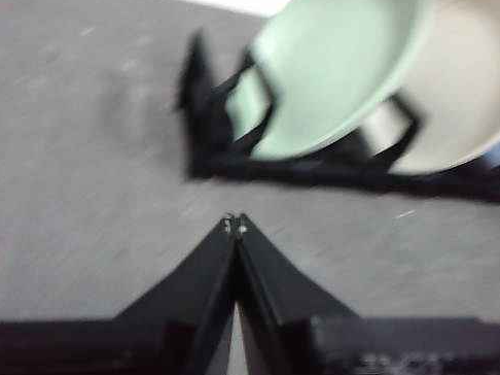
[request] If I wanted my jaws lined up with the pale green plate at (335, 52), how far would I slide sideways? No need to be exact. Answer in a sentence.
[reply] The left/right gap between the gripper fingers and the pale green plate at (335, 52) measures 0.09 metres right.
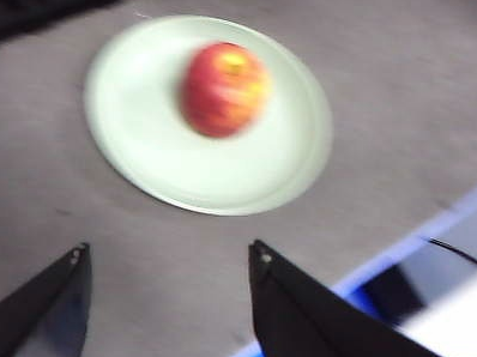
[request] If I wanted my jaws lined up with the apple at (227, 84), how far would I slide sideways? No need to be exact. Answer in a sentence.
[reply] The left/right gap between the gripper fingers and the apple at (227, 84) measures 0.04 metres right.
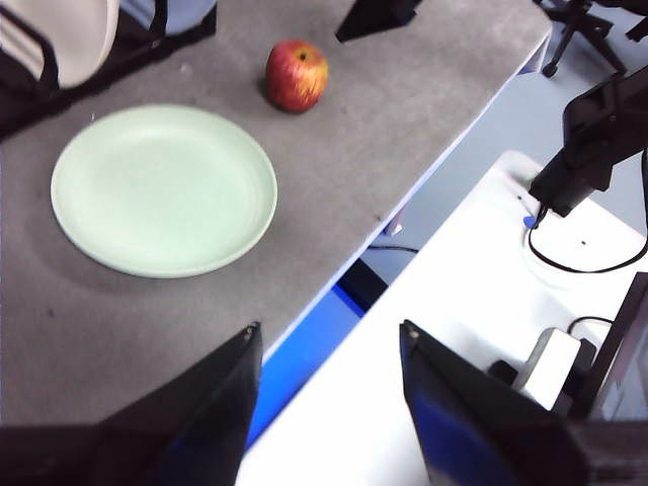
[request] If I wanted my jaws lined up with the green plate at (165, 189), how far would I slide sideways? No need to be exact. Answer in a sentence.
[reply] The left/right gap between the gripper fingers and the green plate at (165, 189) measures 0.16 metres left.
